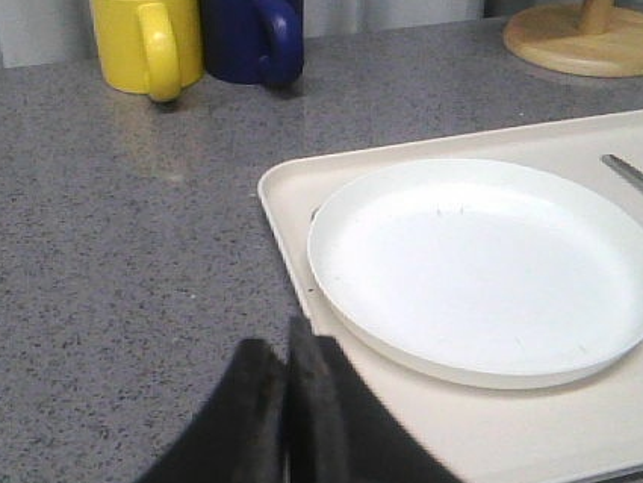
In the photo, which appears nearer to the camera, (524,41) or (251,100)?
(251,100)

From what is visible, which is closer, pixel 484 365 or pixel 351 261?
pixel 484 365

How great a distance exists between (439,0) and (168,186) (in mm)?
365

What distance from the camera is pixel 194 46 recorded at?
1.975ft

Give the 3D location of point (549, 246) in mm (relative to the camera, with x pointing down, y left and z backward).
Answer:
(2, -130, -431)

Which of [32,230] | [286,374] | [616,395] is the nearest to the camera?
[286,374]

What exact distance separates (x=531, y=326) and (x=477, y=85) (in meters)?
0.288

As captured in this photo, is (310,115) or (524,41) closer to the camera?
(310,115)

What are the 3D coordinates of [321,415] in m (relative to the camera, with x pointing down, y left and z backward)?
(0.022, 0.000, -0.093)

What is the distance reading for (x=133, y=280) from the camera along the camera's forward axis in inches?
16.18

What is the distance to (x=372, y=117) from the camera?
0.569 metres

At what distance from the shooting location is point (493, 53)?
0.665m

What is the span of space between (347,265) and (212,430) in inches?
12.94

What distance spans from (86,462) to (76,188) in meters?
0.223

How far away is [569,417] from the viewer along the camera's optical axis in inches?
13.26

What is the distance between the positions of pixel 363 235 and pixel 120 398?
17.1 centimetres

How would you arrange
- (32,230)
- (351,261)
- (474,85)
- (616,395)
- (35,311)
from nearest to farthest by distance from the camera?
(616,395) < (35,311) < (351,261) < (32,230) < (474,85)

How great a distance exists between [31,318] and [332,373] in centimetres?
32.0

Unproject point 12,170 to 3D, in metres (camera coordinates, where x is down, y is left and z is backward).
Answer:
(-0.049, 0.214, -0.506)

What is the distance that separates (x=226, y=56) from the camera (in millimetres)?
607

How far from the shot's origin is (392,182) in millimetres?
470

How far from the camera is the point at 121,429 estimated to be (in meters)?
0.329

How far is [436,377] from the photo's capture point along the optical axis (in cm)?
35.1
